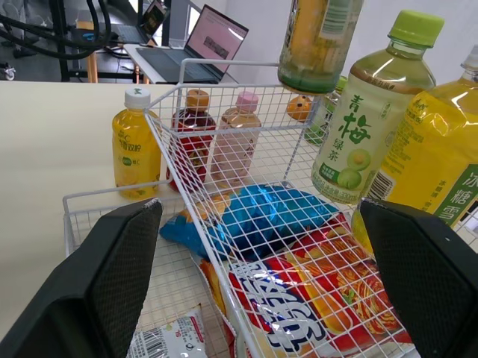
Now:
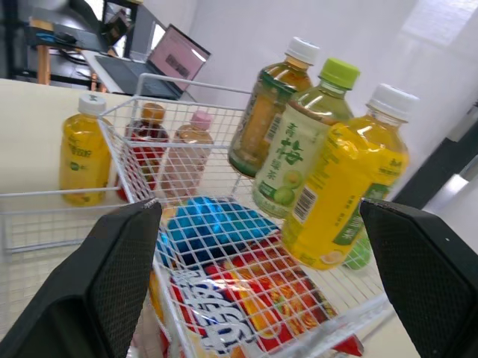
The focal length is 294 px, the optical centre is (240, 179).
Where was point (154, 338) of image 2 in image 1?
[218, 330]
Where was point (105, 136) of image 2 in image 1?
[152, 130]
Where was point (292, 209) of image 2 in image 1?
[359, 194]
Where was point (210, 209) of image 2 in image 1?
[267, 199]
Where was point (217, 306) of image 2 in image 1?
[282, 301]
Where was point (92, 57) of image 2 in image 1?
[133, 50]
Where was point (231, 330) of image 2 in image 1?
[298, 326]
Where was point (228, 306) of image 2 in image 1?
[293, 300]
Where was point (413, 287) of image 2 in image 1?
on the gripper
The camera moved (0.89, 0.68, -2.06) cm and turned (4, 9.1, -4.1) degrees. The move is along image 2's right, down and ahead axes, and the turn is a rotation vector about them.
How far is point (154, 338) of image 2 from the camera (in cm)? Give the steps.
Same point in image 1: (218, 330)
Lens distortion: small
Without the rotation = (218, 330) rotated by (-4, -9.1, 4.1) degrees = (156, 358)
Shift in y = 358 - 338 = 20 px
Pixels from centre = 358 - 179 = 179 px
Depth = (focal length * move down - pixels from centre * move ahead) / shift = (294 * 0.68 - 179 * (-2.06)) / 20 = (199.92 - (-368.74)) / 20 = 568.66 / 20 = 28.4 cm
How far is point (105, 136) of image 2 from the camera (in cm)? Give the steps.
Same point in image 1: (152, 130)
Lens distortion: small
Without the rotation = (152, 130) rotated by (-4, -9.1, 4.1) degrees = (103, 140)
Shift in y = 140 - 136 = 4 px, too small to triangulate
Estimated depth ≈ 25.8 cm
